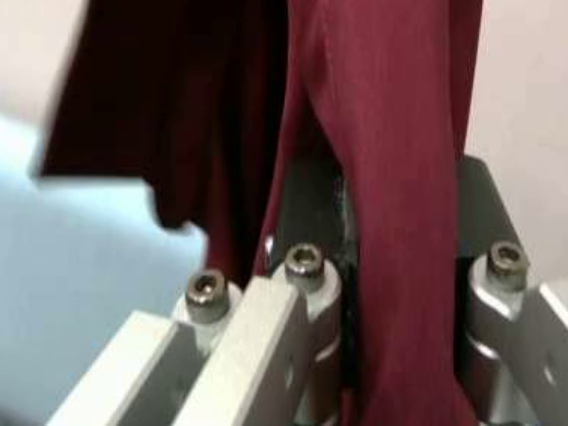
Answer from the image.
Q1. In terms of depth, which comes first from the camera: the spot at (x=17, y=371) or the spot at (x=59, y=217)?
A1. the spot at (x=59, y=217)

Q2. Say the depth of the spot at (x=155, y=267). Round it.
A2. about 30 inches

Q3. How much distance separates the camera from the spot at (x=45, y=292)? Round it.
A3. about 34 inches

